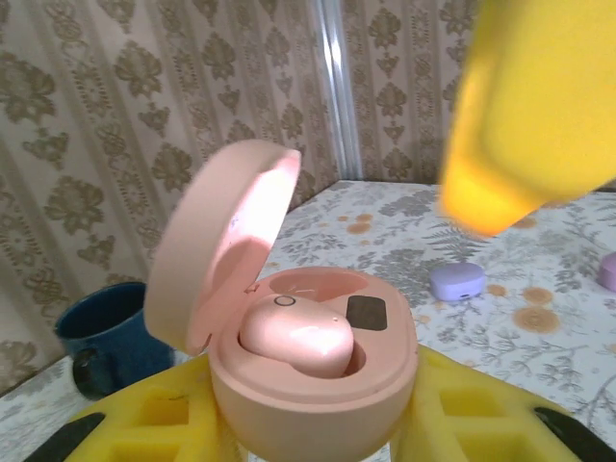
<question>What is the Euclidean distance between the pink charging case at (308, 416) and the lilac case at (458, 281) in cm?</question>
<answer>Approximately 38.3cm.</answer>
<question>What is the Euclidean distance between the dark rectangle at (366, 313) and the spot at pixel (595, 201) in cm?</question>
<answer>Approximately 62.9cm.</answer>
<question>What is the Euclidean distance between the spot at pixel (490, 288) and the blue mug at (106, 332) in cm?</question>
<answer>Approximately 39.0cm.</answer>
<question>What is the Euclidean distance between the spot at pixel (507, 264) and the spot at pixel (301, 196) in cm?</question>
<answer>Approximately 44.2cm.</answer>
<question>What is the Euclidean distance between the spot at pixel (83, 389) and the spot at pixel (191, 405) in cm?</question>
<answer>Approximately 30.7cm.</answer>
